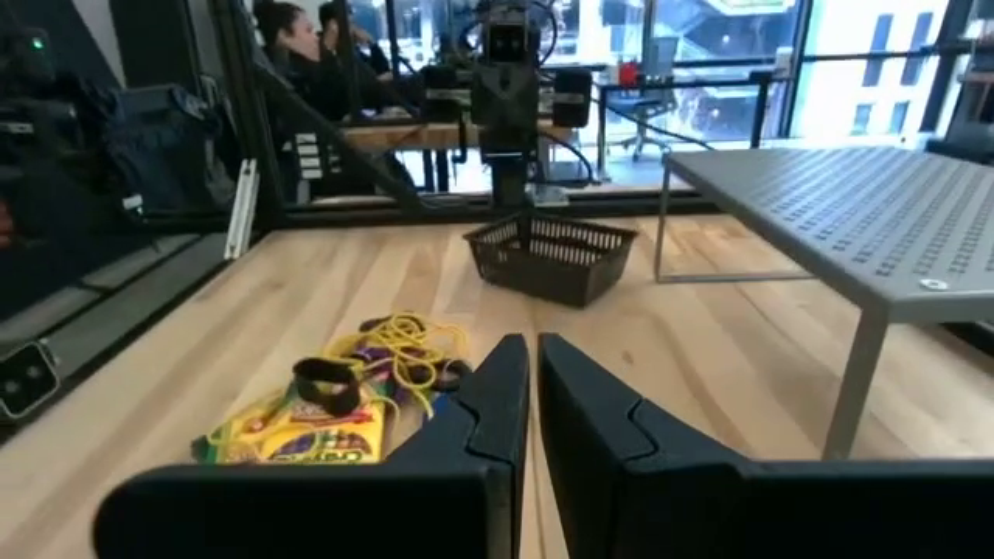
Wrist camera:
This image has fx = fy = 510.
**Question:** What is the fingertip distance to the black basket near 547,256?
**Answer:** 39.0 centimetres

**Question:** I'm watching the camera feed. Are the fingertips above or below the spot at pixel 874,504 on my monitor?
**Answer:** above

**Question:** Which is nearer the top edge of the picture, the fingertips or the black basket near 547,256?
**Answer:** the black basket near 547,256

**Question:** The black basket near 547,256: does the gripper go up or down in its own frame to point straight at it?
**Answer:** down

